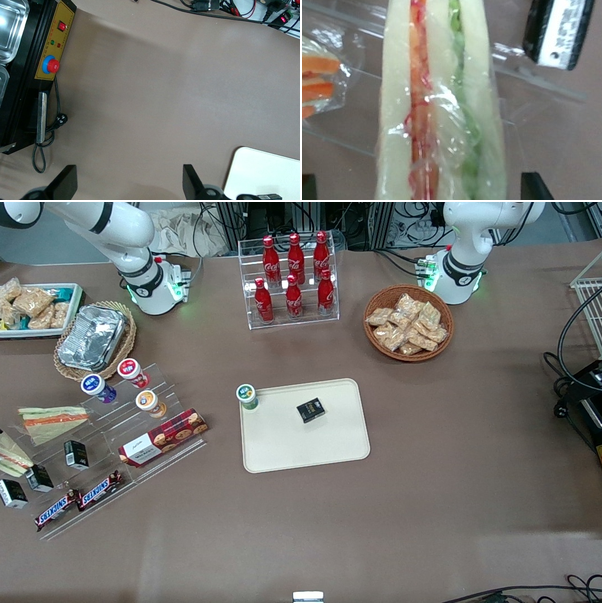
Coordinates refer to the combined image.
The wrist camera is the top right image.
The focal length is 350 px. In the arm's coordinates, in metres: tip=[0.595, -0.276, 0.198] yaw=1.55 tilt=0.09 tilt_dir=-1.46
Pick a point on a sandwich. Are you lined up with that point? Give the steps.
Sandwich: pixel (440, 148)
Where the gripper would land: (422, 177)
Error right in the image ~ 0.011 m
Error up in the image ~ 0.021 m
Image right, in the arm's axes = (cos(yaw), sin(yaw)) = (cos(1.55), sin(1.55)) = (0.021, 1.000)
Image up, in the arm's axes = (-sin(yaw), cos(yaw)) = (-1.000, 0.021)
Move = error right * image right + error up * image up = 0.011 * (0.021, 1.000) + 0.021 * (-1.000, 0.021) = (-0.021, 0.011) m
Goal = tip + move = (0.595, -0.276) + (-0.021, 0.011) = (0.574, -0.265) m
Distance to move = sqrt((-0.021)**2 + 0.011**2) = 0.024 m
Lined up (within 0.02 m)? 0.024 >= 0.02, so no
